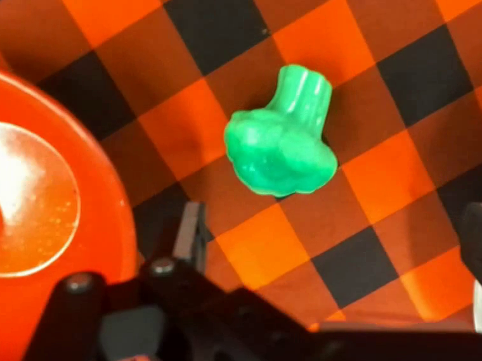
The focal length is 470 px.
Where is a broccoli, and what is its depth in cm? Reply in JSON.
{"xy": [282, 158], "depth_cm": 19.9}
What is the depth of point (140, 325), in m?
0.11
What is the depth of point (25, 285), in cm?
25.8
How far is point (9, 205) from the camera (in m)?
0.25
